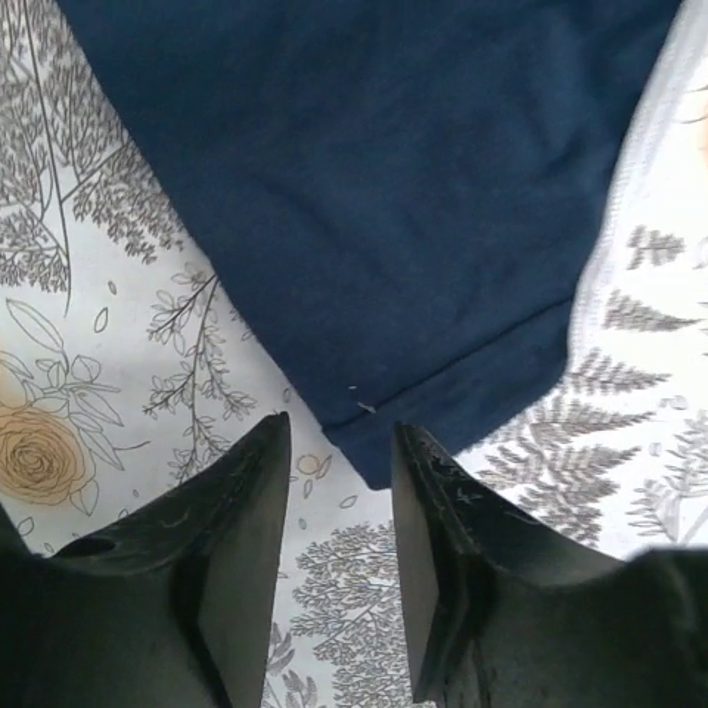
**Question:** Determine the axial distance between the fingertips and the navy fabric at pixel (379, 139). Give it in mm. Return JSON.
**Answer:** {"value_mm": 60}

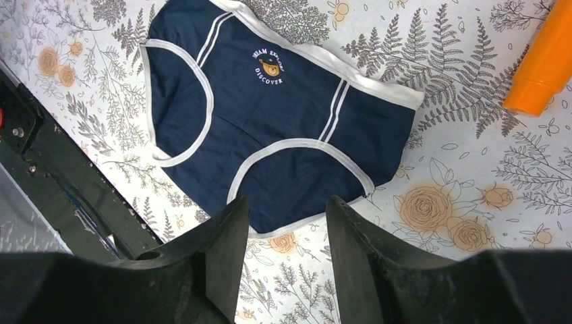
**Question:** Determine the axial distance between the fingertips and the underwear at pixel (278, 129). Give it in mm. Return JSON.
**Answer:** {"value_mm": 133}

